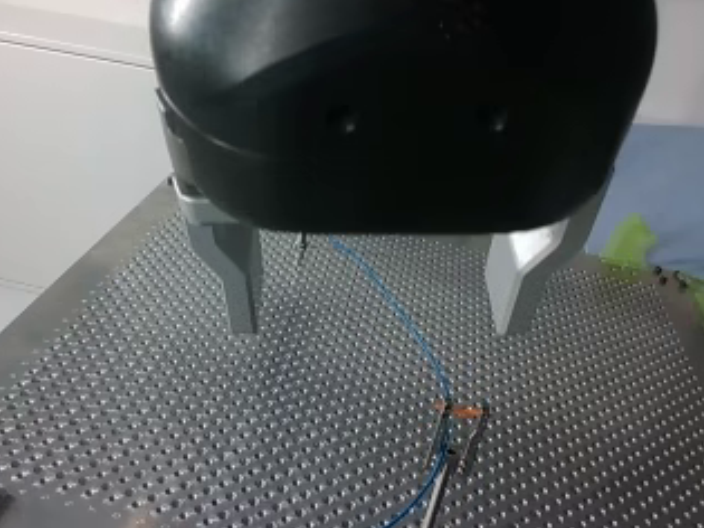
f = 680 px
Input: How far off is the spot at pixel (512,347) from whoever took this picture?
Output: 818 millimetres.
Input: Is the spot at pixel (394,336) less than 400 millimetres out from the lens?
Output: No.
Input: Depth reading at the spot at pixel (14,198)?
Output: 1747 millimetres.
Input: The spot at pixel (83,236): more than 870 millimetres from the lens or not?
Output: Yes.
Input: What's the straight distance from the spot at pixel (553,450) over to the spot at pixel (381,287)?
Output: 295 millimetres.
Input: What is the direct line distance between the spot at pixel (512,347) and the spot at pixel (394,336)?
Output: 144 millimetres.
